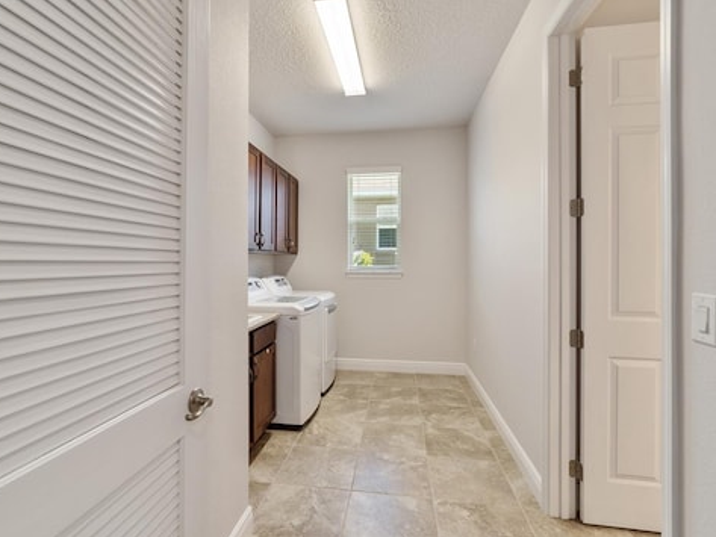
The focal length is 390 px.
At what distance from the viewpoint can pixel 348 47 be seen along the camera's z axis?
2.52m

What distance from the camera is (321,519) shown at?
6.00ft

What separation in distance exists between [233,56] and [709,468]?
1902mm

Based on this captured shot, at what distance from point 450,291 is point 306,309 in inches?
77.2

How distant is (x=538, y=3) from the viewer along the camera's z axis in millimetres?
2099

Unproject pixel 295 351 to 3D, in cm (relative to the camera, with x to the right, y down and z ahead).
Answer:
(-46, 60, 279)

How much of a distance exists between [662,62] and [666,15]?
0.11 m

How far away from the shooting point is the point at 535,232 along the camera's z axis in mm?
2131

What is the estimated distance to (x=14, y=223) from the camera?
21.6 inches

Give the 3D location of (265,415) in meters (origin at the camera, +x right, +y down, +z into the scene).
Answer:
(-0.62, 0.98, 2.57)

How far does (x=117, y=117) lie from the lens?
0.73 meters

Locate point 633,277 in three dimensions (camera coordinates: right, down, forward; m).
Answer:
(1.23, 0.04, 1.79)

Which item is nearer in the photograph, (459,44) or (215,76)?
(215,76)

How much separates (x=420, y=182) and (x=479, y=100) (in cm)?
104

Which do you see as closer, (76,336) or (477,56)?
(76,336)

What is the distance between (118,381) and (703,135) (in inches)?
55.9

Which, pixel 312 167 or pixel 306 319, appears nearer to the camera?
pixel 306 319

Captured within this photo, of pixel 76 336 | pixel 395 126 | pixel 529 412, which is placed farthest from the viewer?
pixel 395 126

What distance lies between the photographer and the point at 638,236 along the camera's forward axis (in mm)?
1789

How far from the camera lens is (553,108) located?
1864 mm

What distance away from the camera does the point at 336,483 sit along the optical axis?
2136 millimetres

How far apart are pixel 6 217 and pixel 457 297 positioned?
4096 mm

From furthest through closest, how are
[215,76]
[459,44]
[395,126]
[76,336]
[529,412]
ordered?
[395,126] > [459,44] > [529,412] > [215,76] > [76,336]
